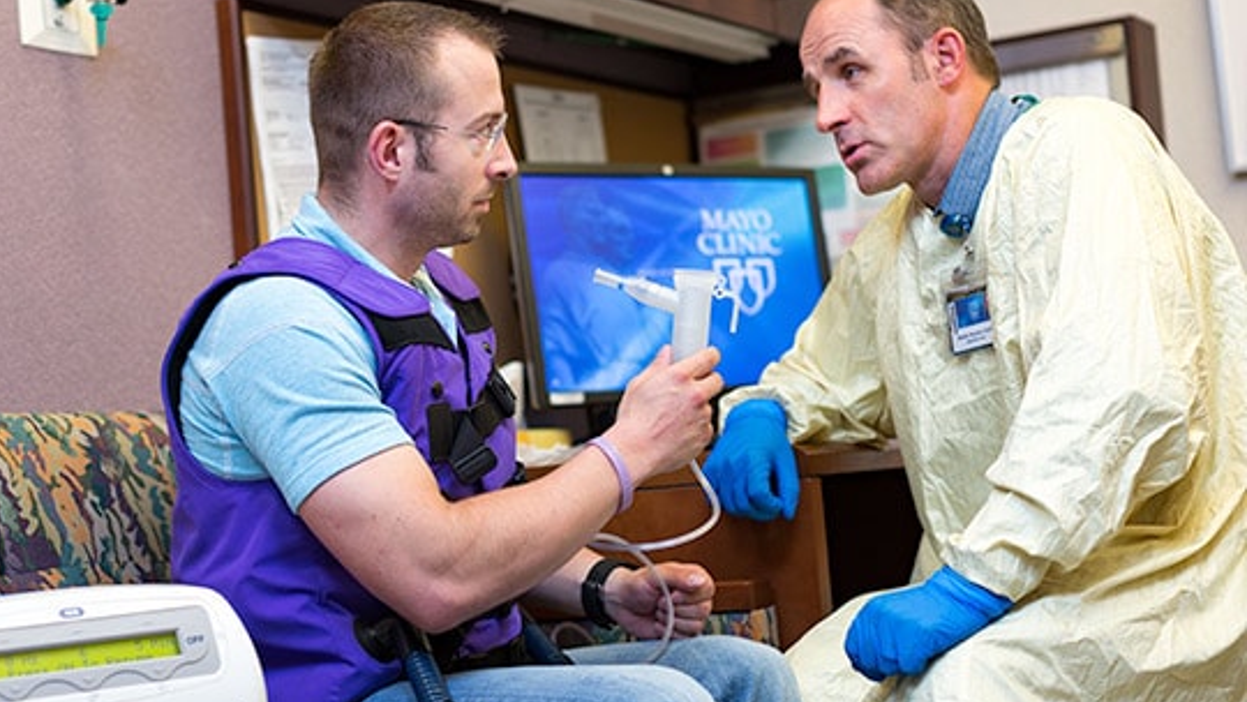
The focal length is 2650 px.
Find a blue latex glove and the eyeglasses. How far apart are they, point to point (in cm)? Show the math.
Blue latex glove: at (920, 624), depth ≈ 362.2 cm
Eyeglasses: at (476, 135), depth ≈ 359.1 cm
Difference across the image ≈ 90.1 cm
Depth difference = 362.2 − 359.1 = 3.1 cm
Total distance = √(difference across the image² + depth difference²) = √(90.1² + 3.1²) = 90.2 cm
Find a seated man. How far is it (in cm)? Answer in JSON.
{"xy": [435, 481], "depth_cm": 326.5}
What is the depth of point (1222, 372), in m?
3.87
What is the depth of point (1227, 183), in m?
5.36
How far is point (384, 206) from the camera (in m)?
3.56
